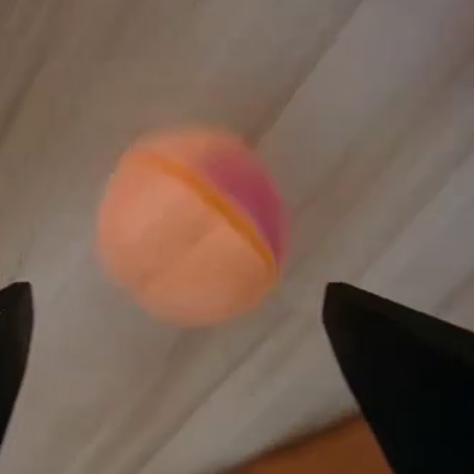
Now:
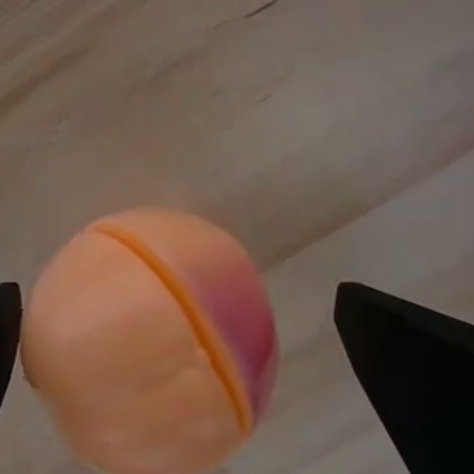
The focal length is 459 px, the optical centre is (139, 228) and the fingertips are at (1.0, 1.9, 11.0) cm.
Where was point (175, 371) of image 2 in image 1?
[205, 236]
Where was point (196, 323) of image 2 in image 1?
[211, 196]
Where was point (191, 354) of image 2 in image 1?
[213, 220]
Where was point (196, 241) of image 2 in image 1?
[193, 143]
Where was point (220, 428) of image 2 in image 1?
[250, 265]
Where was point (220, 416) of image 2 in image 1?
[248, 257]
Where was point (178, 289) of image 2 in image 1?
[192, 178]
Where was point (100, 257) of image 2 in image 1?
[137, 178]
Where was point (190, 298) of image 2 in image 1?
[203, 180]
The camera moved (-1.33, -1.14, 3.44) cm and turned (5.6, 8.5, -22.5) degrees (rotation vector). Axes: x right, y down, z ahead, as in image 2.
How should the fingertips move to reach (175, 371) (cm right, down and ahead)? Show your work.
Same point in image 1: (205, 236)
Lens distortion: small
With the camera's turn undone = (205, 236) rotated by (-5.6, -8.5, 22.5) degrees = (122, 291)
Parallax in y = 291 − 371 = -80 px
Pixels from centre = 291 − 228 = 63 px
Depth = (focal length × move down − pixels from centre × move ahead) / parallax = (459 × (-1.14) − 63 × 3.44) / (-80) = (-523.26 − 216.72) / (-80) = -739.98 / (-80) = 9.2 cm
Right of the camera = (x − centre x) × depth / focal length = (175 − 139) × 9.2 / 459 = 0.7 cm
Down from the camera = (y − centre y) × depth / focal length = (371 − 228) × 9.2 / 459 = 2.9 cm
Offset = (right, down, depth) − fingertips = (0.7, 2.9, 9.2) − (1.0, 1.9, 11.0) = (-0.3, 1.0, -1.8) cm
Is that point where the fingertips would close? yes
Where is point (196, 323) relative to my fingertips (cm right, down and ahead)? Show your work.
Same point in image 1: (211, 196)
Lens distortion: small
With the camera's turn undone = (211, 196) rotated by (-5.6, -8.5, 22.5) degrees = (142, 256)
Parallax in y = 256 − 323 = -67 px
Pixels from centre = 256 − 228 = 28 px
Depth = (focal length × move down − pixels from centre × move ahead) / parallax = (459 × (-1.14) − 28 × 3.44) / (-67) = (-523.26 − 96.32) / (-67) = -619.58 / (-67) = 9.2 cm
Right of the camera = (x − centre x) × depth / focal length = (196 − 139) × 9.2 / 459 = 1.1 cm
Down from the camera = (y − centre y) × depth / focal length = (323 − 228) × 9.2 / 459 = 1.9 cm
Offset = (right, down, depth) − fingertips = (1.1, 1.9, 9.2) − (1.0, 1.9, 11.0) = (0.1, 0.0, -1.8) cm
Is that point where the fingertips would close? yes
